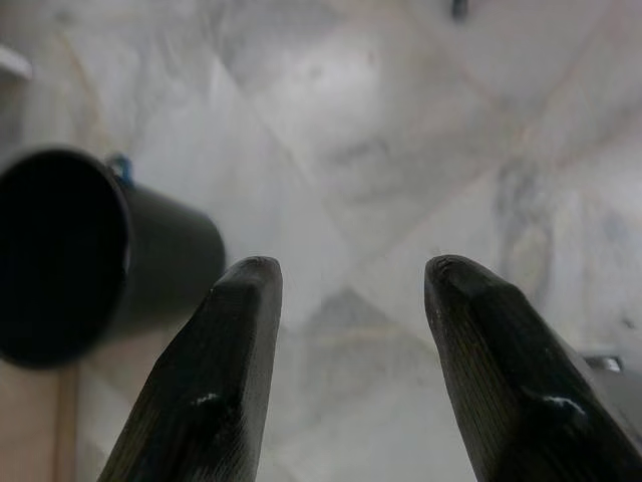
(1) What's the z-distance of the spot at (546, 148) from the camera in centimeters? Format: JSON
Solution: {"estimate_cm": 63.2}
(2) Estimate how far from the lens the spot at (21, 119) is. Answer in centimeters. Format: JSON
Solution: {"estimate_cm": 94.0}
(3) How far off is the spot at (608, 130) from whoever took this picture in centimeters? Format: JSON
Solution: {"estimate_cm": 61.1}
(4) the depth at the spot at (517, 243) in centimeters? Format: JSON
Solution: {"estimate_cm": 63.0}
